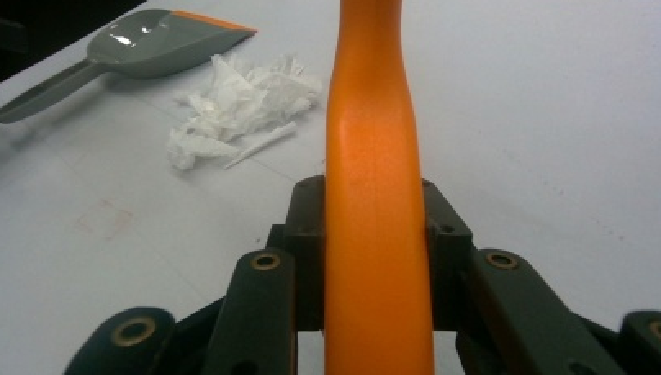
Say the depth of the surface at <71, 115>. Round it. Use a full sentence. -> The surface at <71, 115> sits 15 inches from the camera.
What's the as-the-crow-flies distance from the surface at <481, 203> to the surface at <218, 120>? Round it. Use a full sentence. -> Going straight from the surface at <481, 203> to the surface at <218, 120> covers 8 inches.
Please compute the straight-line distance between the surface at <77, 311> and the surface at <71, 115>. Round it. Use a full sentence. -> The estimated distance from the surface at <71, 115> to the surface at <77, 311> is 10 inches.
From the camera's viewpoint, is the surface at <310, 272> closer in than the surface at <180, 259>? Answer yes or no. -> Yes.
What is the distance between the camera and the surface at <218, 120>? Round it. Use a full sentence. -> The camera is separated from the surface at <218, 120> by 11 inches.
